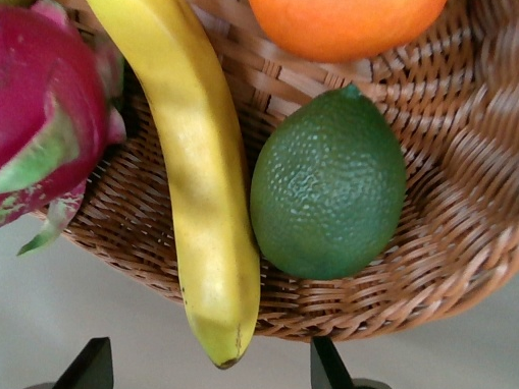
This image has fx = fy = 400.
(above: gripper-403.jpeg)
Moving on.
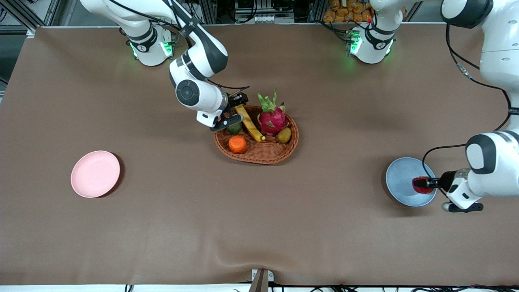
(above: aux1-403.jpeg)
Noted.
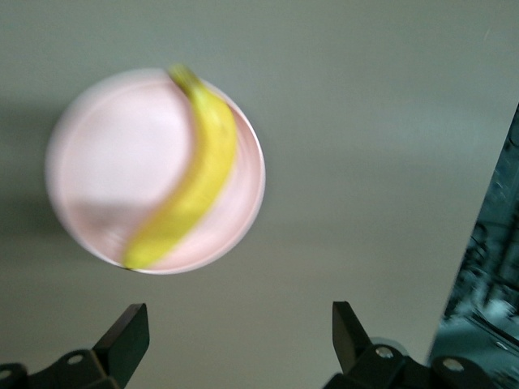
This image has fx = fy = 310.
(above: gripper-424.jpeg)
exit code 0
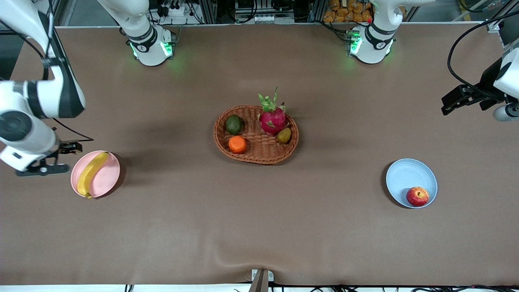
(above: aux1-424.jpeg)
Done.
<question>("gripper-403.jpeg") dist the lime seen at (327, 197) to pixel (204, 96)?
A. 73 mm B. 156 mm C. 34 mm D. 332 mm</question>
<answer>A. 73 mm</answer>
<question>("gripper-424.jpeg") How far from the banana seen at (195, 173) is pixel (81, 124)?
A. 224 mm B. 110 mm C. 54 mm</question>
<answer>B. 110 mm</answer>
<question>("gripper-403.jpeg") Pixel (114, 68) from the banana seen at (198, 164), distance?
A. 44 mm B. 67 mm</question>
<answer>B. 67 mm</answer>
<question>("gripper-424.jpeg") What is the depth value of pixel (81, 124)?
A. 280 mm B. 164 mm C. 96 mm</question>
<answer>A. 280 mm</answer>
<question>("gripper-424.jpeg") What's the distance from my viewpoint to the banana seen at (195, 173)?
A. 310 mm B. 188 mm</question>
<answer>A. 310 mm</answer>
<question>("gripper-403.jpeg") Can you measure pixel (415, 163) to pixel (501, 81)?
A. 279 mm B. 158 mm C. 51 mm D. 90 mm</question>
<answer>C. 51 mm</answer>
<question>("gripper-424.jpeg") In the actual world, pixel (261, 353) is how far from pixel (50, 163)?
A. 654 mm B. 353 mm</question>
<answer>B. 353 mm</answer>
